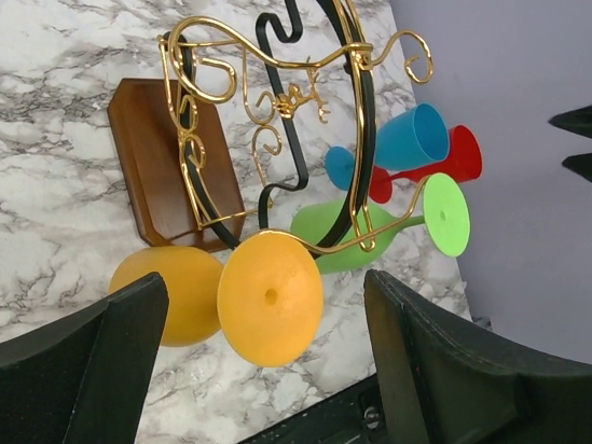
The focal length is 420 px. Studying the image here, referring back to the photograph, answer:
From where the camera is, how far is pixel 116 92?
0.464 metres

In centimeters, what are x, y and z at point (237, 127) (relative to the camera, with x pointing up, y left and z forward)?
(12.7, 7.9, 57.0)

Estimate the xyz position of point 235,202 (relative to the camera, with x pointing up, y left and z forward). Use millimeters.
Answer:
(25, 75, 524)

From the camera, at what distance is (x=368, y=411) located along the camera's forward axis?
0.600 meters

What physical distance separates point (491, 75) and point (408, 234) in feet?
1.135

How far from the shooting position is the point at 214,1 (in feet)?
1.943

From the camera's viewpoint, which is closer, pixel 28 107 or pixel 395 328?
pixel 395 328

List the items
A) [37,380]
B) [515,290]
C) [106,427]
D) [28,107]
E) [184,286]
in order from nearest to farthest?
[37,380] < [106,427] < [184,286] < [28,107] < [515,290]

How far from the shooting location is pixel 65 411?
0.256 feet

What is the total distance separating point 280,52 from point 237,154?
205 millimetres

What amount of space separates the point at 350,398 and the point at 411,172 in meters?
0.348

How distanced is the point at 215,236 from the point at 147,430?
0.709 ft

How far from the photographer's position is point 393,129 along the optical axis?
0.572 metres

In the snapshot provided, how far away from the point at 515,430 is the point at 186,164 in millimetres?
450

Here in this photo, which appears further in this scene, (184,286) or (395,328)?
(184,286)

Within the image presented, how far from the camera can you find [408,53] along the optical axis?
90.2 centimetres

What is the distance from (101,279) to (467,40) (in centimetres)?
79.2

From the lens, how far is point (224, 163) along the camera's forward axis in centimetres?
52.7

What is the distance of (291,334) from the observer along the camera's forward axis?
9.55 inches

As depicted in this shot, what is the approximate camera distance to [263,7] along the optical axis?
0.654 metres

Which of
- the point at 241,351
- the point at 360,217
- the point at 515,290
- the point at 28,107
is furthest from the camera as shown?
the point at 515,290

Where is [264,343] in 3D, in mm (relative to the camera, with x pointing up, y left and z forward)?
(-67, 17, 231)

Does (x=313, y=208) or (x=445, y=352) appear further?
(x=313, y=208)
